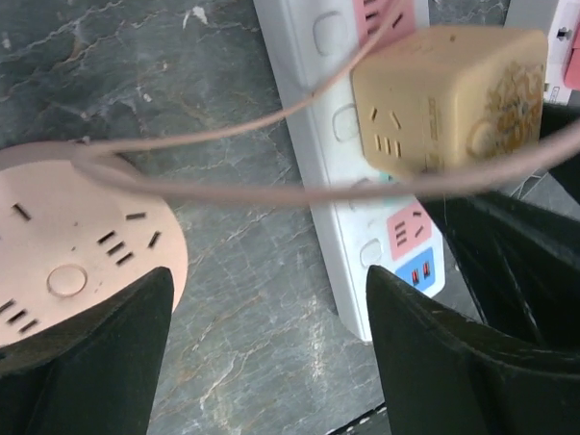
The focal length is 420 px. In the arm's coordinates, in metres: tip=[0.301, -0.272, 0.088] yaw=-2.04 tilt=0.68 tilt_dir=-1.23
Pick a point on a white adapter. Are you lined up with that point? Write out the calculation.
White adapter: pixel (37, 241)
Spot straight below the gripper: (194, 207)
Gap right in the image ~ -0.070 m
Gap up in the image ~ 0.009 m (measured in the arm's xy plane; from this camera angle, the point appears below the landing spot)
Image right, in the arm's axes = (cos(yaw), sin(yaw)) = (cos(-2.04), sin(-2.04)) = (-0.452, -0.892)
Image up, in the arm's axes = (-sin(yaw), cos(yaw)) = (0.892, -0.452)
Move = gap right * image right + gap up * image up = -0.070 * (-0.452, -0.892) + 0.009 * (0.892, -0.452) = (0.040, 0.058) m
Target = tip + move = (0.301, -0.272) + (0.040, 0.058) = (0.341, -0.214) m
Distance to move = sqrt(0.040**2 + 0.058**2) = 0.070 m
Lined up (within 0.02 m)? 0.070 >= 0.02, so no
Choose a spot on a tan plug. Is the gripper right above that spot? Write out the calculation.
Tan plug: pixel (448, 88)
Spot straight below the gripper: (194, 207)
Gap right in the image ~ 0.068 m
Gap up in the image ~ 0.061 m
Image right, in the arm's axes = (cos(yaw), sin(yaw)) = (cos(-2.04), sin(-2.04)) = (-0.452, -0.892)
Image up, in the arm's axes = (-sin(yaw), cos(yaw)) = (0.892, -0.452)
Move = gap right * image right + gap up * image up = 0.068 * (-0.452, -0.892) + 0.061 * (0.892, -0.452) = (0.024, -0.088) m
Target = tip + move = (0.301, -0.272) + (0.024, -0.088) = (0.325, -0.360) m
Distance to move = sqrt(0.024**2 + (-0.088)**2) = 0.091 m
Lined up (within 0.02 m)? 0.091 >= 0.02, so no
